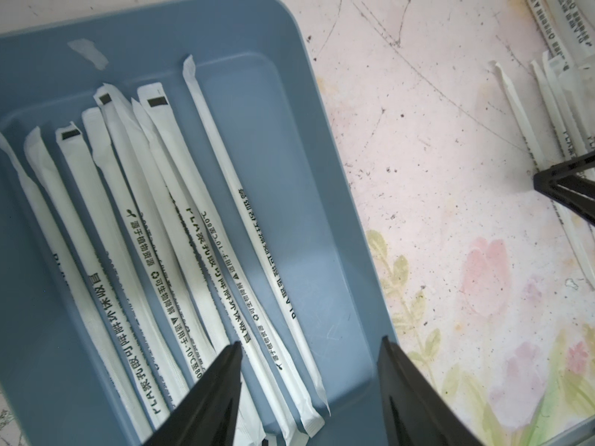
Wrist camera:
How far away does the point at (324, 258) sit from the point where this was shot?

18.1 cm

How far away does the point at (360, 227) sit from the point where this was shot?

14.2 cm

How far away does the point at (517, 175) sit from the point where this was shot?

20.8 cm

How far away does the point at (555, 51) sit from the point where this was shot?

20.9 cm

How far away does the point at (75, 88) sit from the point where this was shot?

14.9 cm

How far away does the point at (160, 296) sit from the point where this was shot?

15.7 cm

